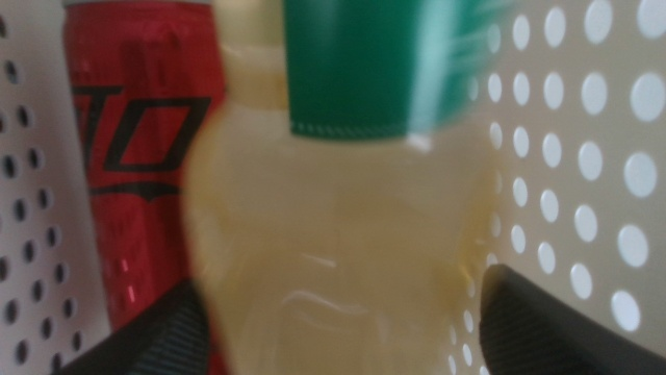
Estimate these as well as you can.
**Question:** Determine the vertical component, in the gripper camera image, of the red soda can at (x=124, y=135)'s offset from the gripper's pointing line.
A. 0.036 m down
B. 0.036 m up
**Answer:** B

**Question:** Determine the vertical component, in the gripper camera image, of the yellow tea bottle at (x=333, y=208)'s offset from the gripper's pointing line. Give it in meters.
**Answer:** 0.001 m up

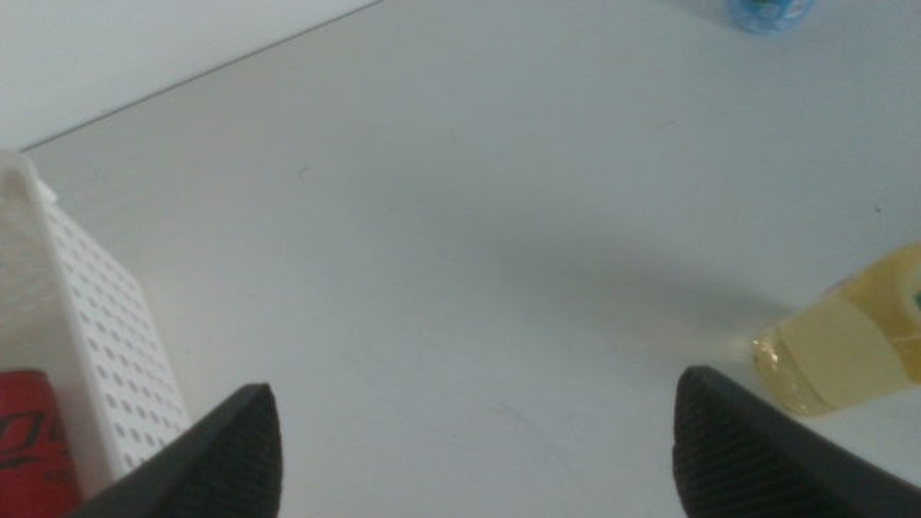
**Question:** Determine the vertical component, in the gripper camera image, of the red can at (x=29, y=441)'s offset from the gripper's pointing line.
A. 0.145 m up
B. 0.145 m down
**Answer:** B

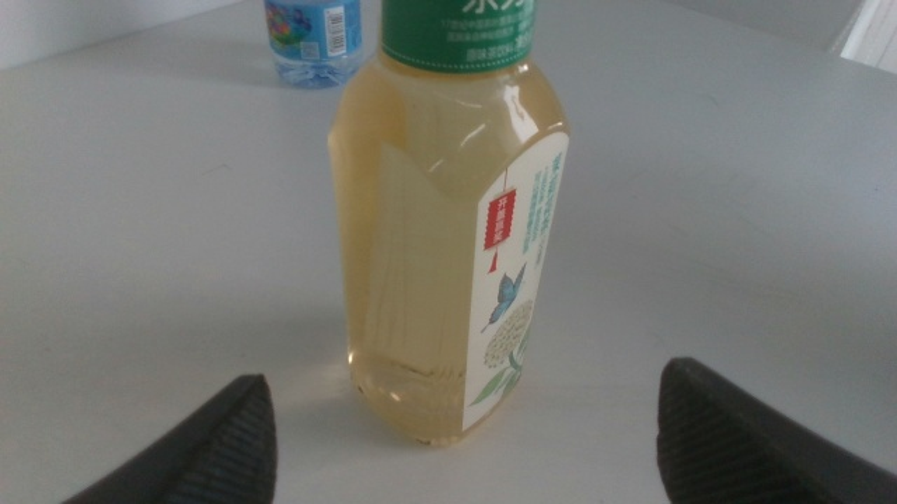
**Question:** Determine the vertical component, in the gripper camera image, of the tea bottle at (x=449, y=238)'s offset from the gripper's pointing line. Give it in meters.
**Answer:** 0.012 m up

